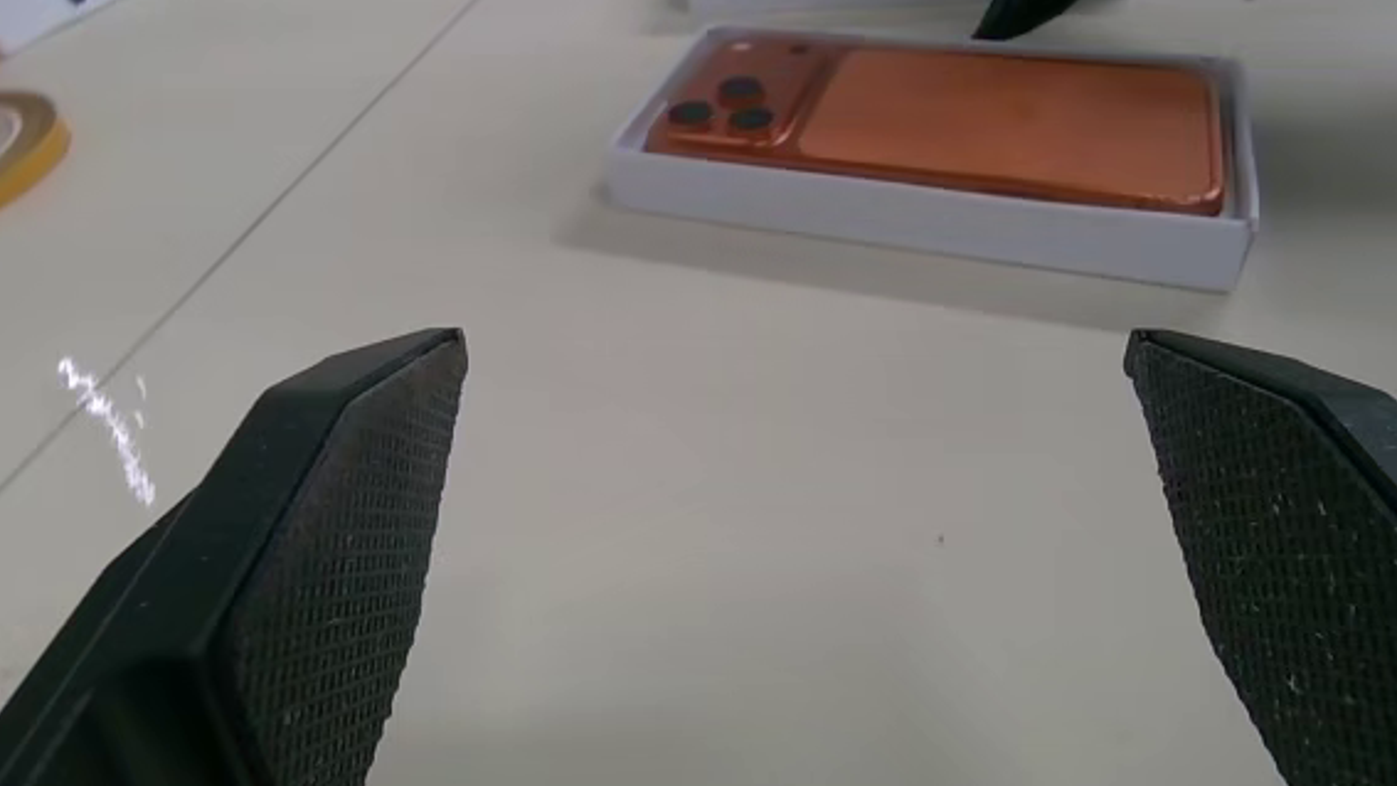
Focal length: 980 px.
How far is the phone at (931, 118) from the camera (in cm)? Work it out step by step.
Physical size ≈ 16.0 cm
Opposite edges: (670, 98), (1222, 142)
Size in pixels = √((1222 - 670)² + (142 - 98)²) = 554 px
Distance = focal length · physical size / size in pixels = 980 · 16.0 / 554 = 28.3 cm
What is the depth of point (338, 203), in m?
0.325
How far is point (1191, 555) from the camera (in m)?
0.092
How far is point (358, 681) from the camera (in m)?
0.074
